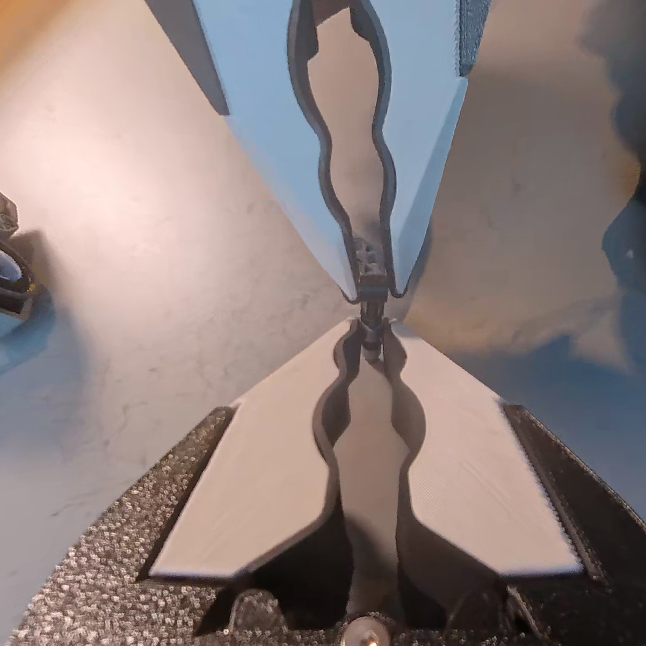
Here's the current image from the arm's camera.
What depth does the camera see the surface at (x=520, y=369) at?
It's roughly 152 mm from the lens.
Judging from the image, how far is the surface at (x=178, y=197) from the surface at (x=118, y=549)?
Estimated: 178 mm.
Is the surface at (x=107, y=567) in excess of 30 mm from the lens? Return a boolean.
True
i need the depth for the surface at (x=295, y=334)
It's about 176 mm away.
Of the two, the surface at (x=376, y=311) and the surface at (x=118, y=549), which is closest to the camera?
It looks like the surface at (x=118, y=549) is nearer.
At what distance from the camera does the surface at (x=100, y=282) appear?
205 mm or so.
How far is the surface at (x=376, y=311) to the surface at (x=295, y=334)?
The distance is about 43 mm.
